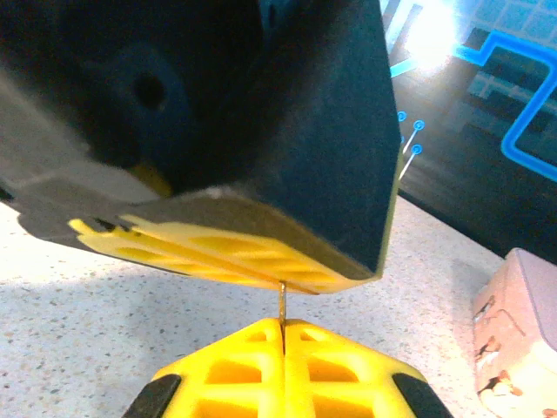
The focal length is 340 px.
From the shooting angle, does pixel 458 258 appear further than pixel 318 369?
Yes

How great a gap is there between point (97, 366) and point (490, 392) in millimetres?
321

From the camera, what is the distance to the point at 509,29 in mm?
506

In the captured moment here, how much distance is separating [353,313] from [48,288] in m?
0.27

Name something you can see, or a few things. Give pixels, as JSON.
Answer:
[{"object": "thin key", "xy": [282, 300]}]

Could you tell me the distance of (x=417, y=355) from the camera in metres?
0.33

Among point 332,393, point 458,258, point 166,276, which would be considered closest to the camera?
point 332,393

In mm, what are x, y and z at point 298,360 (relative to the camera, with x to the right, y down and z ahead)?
(4, 30, 70)

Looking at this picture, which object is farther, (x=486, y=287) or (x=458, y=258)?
(x=458, y=258)

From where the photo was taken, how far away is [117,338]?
9.66 inches

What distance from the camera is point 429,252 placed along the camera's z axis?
0.50 meters

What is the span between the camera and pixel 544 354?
10.27 inches

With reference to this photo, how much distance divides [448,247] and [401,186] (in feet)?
0.55

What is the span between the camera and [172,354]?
0.816ft

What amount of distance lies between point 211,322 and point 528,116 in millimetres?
552

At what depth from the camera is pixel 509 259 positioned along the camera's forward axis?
0.39m

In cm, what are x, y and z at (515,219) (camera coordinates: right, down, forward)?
(39.0, 1.2, 55.8)

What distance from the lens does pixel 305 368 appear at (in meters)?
0.07
